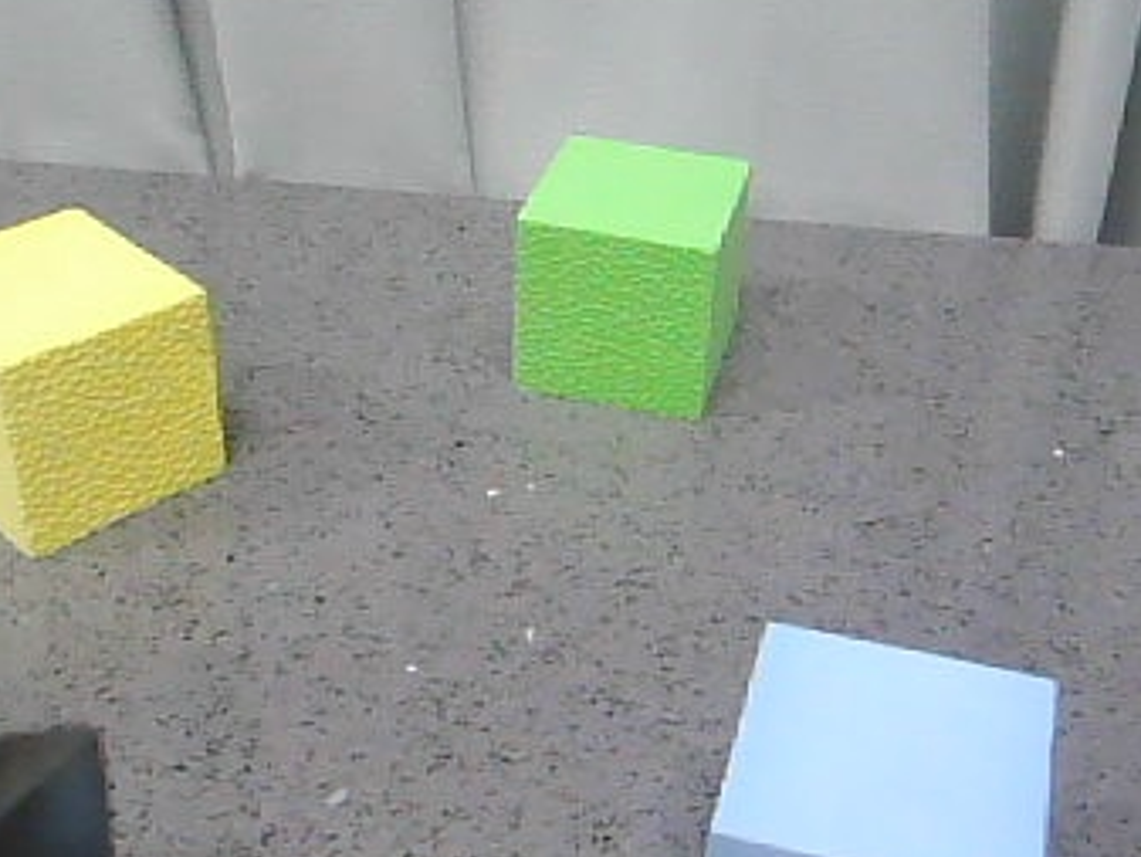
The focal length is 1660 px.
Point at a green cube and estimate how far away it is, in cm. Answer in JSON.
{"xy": [624, 228], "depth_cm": 48.5}
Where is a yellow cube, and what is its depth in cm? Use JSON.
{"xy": [52, 350], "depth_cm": 41.6}
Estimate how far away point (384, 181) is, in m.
0.625
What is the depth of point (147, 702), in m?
0.401
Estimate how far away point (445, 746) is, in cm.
39.5
